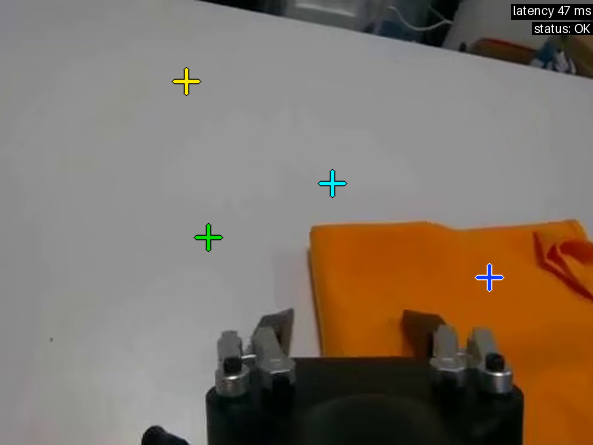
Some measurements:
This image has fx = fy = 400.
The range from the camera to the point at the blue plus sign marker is 283 millimeters.
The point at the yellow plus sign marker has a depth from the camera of 388 millimeters.
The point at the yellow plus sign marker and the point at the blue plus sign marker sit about 321 millimeters from each other.
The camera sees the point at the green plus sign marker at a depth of 275 millimeters.
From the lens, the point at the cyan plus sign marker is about 337 millimeters away.
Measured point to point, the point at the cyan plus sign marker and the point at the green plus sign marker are 118 millimeters apart.
